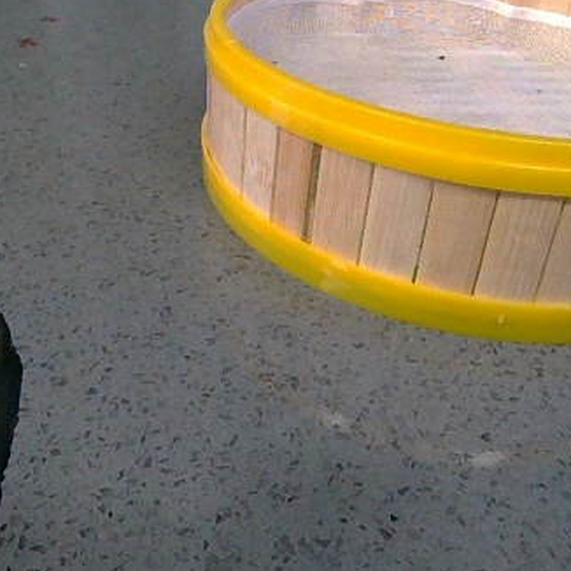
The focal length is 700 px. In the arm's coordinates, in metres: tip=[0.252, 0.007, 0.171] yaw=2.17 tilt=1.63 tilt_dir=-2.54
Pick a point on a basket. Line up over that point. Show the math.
Basket: at (447, 226)
Where the gripper would land: below the picture
Offset right in the picture ≈ 0.051 m
Offset up in the picture ≈ 0.096 m
Picture right, in the arm's axes = (cos(yaw), sin(yaw)) = (cos(2.17), sin(2.17)) = (-0.564, 0.826)
Picture up, in the arm's axes = (-sin(yaw), cos(yaw)) = (-0.826, -0.564)
Move = offset right * picture right + offset up * picture up = 0.051 * (-0.564, 0.826) + 0.096 * (-0.826, -0.564) = (-0.108, -0.012) m
New position = tip + move = (0.252, 0.007) + (-0.108, -0.012) = (0.144, -0.005) m
Distance to move = sqrt((-0.108)^2 + (-0.012)^2) = 0.109 m
Already lined up (within 0.02 m)? 0.109 >= 0.02, so no
